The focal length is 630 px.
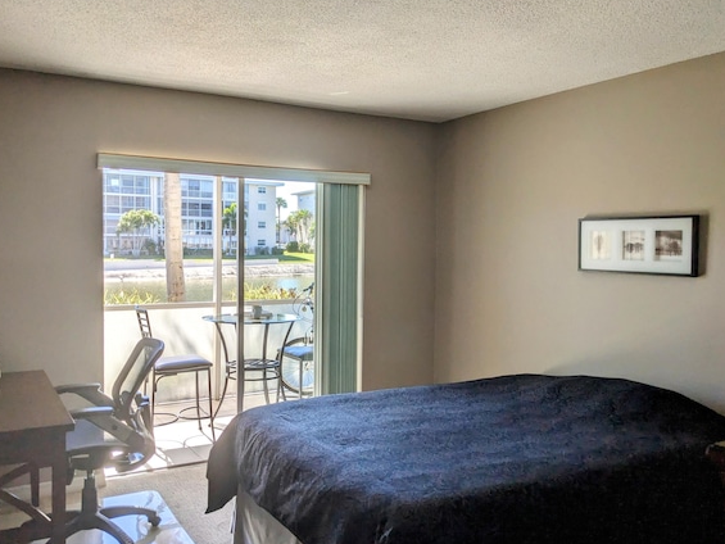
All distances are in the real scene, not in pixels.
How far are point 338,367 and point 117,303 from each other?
5.90ft

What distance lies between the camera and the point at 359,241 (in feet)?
15.8

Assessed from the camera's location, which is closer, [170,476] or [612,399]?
[612,399]

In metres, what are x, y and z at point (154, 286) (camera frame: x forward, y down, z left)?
(5.01, 0.12, 1.67)

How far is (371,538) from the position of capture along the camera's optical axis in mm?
2059

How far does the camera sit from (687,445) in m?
2.71

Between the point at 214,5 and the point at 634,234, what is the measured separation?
2.51 m

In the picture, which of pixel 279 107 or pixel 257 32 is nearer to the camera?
pixel 257 32

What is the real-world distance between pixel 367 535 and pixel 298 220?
2.99 m

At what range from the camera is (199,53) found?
3.23 m

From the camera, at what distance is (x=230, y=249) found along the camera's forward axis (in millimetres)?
4569

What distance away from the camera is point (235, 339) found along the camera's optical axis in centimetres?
501

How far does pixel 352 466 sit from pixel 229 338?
3.06m

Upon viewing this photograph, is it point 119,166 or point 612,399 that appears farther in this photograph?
point 119,166

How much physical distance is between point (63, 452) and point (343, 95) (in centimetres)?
276

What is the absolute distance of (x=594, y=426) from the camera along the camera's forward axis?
300 centimetres

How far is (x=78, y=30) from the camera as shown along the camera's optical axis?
2885 mm

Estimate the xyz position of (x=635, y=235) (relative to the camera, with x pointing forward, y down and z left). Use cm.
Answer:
(354, -21, -153)

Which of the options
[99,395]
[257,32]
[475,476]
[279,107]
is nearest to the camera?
[475,476]

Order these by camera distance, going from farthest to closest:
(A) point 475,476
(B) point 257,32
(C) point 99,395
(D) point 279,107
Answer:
(D) point 279,107 → (C) point 99,395 → (B) point 257,32 → (A) point 475,476

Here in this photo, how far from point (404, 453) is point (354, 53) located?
1.98 meters

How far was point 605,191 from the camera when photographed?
3752 mm

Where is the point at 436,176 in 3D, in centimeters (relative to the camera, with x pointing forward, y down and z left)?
(513, -78, -61)
